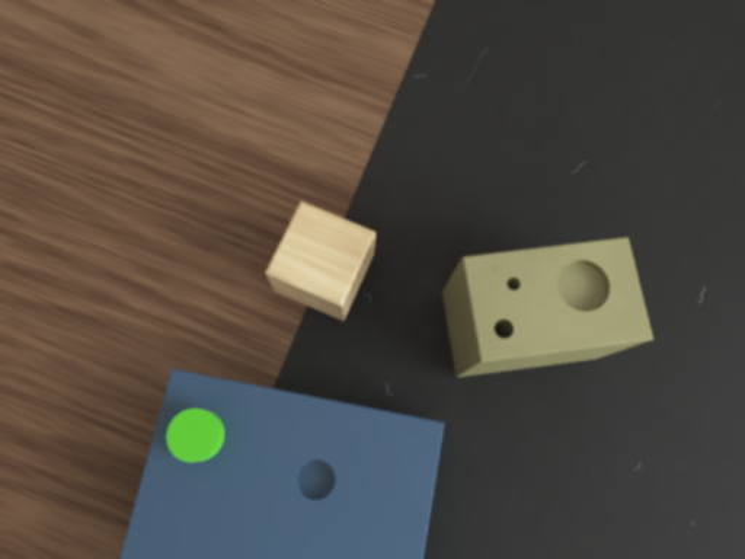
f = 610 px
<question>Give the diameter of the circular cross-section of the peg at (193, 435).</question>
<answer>0.7 inches</answer>
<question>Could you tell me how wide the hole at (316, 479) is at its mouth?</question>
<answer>0.6 inches</answer>
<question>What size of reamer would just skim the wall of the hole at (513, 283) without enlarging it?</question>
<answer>0.2 inches</answer>
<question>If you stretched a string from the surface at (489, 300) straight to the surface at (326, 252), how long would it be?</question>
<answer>2.7 inches</answer>
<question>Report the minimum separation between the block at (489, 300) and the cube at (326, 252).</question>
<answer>1.4 inches</answer>
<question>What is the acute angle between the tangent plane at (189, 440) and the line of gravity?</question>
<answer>90 degrees</answer>
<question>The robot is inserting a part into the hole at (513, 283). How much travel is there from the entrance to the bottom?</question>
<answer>0.3 inches</answer>
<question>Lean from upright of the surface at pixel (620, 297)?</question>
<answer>90 degrees</answer>
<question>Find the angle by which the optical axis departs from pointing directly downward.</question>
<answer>15 degrees</answer>
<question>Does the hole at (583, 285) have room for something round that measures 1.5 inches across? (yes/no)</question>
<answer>no</answer>
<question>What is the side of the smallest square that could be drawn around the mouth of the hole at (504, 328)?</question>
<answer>0.3 inches</answer>
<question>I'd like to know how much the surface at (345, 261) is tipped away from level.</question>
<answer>0 degrees</answer>
